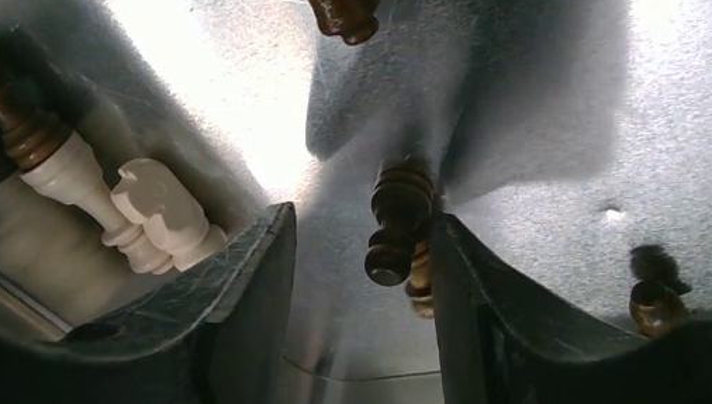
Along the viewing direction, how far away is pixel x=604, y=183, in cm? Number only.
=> 15
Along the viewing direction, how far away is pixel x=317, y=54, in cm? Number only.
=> 14
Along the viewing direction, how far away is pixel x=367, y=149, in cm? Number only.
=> 16
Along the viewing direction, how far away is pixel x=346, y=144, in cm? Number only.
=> 16
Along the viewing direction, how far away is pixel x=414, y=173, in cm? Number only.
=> 16
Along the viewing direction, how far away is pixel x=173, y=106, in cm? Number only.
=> 16
